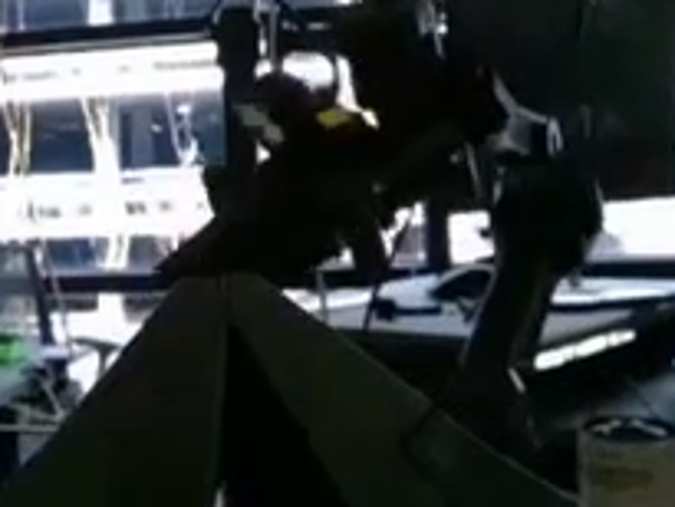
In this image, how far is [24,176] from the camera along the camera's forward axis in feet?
10.69

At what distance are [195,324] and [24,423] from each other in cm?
225.9

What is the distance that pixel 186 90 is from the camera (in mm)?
3244

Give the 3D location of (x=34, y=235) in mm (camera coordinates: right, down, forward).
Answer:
(-959, -51, 3289)

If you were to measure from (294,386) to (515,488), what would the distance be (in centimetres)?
1.9

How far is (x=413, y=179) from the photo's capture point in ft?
2.19

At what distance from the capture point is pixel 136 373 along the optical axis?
80 millimetres

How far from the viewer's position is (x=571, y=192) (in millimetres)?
942

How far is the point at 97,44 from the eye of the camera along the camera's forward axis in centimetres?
318.2

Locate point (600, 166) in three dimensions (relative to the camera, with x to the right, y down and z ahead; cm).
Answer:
(32.5, -11.6, 145.3)

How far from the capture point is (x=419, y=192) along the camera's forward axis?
0.68 meters

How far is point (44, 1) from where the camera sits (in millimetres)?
3143

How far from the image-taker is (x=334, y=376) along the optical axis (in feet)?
0.27

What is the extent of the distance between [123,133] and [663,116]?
6.674 feet

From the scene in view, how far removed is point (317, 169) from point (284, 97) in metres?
0.05

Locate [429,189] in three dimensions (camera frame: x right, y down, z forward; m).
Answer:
(0.053, -0.041, 0.680)
